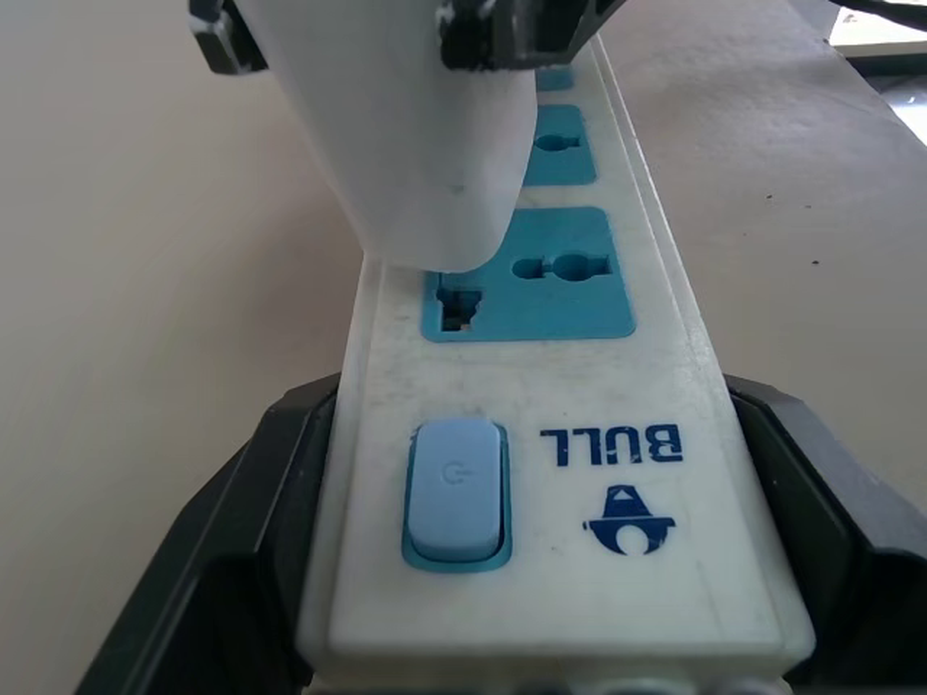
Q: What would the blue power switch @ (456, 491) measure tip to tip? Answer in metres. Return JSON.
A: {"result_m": 0.018}
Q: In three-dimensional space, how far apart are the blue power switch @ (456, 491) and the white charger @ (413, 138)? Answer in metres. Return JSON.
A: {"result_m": 0.042}
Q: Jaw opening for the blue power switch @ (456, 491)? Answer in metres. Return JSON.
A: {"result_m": 0.011}
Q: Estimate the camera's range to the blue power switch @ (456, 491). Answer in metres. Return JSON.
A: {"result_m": 0.068}
